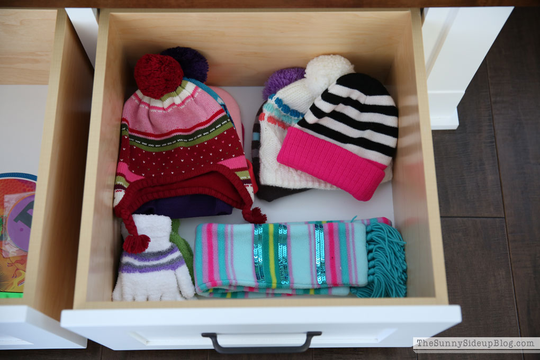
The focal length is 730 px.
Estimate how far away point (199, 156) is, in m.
1.453
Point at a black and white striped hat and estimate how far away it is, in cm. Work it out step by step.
Position in the image: (345, 135)
Edges: (316, 176), (382, 84)
Size in pixels = sqrt((382 - 316)**2 + (176 - 84)**2) = 113 px
Actual size ~ 22.2 cm
Distance = focal length * actual size / size in pixels = 730 * 22.2 / 113 = 143.4 cm
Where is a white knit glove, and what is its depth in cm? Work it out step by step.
Position in the image: (153, 266)
Edges: (153, 215), (153, 300)
Size in pixels = 300 - 215 = 85 px
Actual size ~ 16.2 cm
Distance = focal length * actual size / size in pixels = 730 * 16.2 / 85 = 139.1 cm
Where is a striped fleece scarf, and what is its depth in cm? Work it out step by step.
Position in the image: (300, 258)
Edges: (195, 260), (404, 258)
Size in pixels = sqrt((404 - 195)**2 + (260 - 258)**2) = 209 px
Actual size ~ 40.1 cm
Distance = focal length * actual size / size in pixels = 730 * 40.1 / 209 = 140.1 cm
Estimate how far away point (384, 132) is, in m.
1.444
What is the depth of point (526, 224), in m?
1.643
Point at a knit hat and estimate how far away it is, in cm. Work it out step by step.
Position in the image: (176, 146)
Edges: (151, 54), (188, 194)
Size in pixels = sqrt((188 - 151)**2 + (194 - 54)**2) = 145 px
Actual size ~ 28.4 cm
Distance = focal length * actual size / size in pixels = 730 * 28.4 / 145 = 143.0 cm
